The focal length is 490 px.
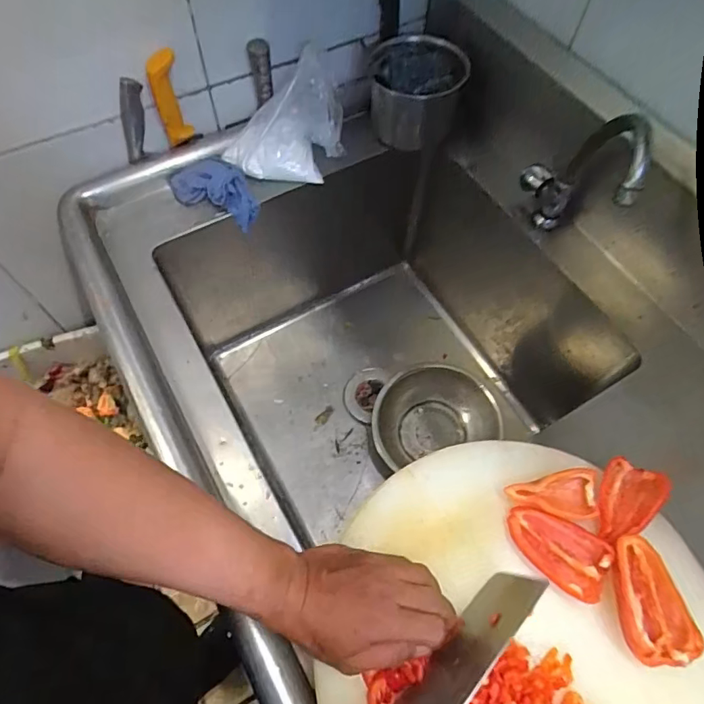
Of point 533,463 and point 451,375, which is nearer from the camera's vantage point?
point 533,463

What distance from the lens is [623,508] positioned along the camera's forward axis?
0.467 m

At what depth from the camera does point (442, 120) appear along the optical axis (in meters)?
0.784

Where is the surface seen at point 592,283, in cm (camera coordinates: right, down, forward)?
(35.4, -10.1, 72.4)

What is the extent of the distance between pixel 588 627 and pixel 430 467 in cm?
19.4

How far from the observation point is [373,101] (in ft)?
2.484

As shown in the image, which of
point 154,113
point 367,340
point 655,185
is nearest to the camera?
point 655,185

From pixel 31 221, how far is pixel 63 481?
23.92 inches

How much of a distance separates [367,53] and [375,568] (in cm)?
79.4

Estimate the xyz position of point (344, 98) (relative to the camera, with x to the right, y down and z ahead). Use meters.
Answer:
(-0.011, -0.402, 0.785)

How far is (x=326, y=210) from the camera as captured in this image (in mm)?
790

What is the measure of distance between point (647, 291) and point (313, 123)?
538 millimetres

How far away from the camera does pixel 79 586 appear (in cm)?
49.8

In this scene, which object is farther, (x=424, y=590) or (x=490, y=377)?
(x=490, y=377)

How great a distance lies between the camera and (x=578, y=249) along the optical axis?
2.407ft

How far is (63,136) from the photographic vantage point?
25.88 inches

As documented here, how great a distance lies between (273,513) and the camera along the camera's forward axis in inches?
22.15

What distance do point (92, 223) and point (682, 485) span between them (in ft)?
2.864

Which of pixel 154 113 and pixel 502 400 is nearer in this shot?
pixel 154 113

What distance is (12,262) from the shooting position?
0.780 m

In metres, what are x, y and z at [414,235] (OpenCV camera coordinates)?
(0.128, -0.238, 1.010)

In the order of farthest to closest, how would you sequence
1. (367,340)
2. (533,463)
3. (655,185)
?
1. (367,340)
2. (655,185)
3. (533,463)

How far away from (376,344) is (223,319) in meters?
0.305
